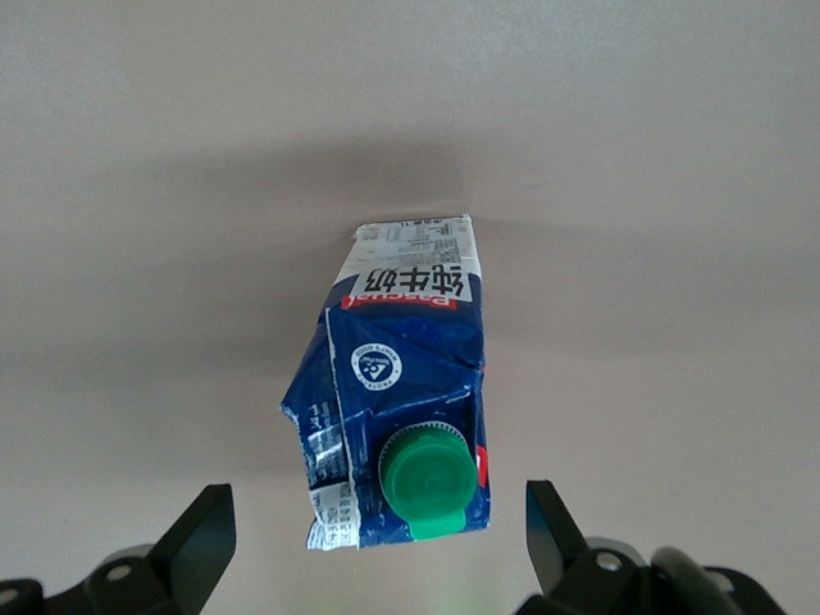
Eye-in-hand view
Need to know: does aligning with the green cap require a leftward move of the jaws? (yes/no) No
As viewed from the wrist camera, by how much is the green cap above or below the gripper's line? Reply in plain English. Offset is 0.5 cm up.
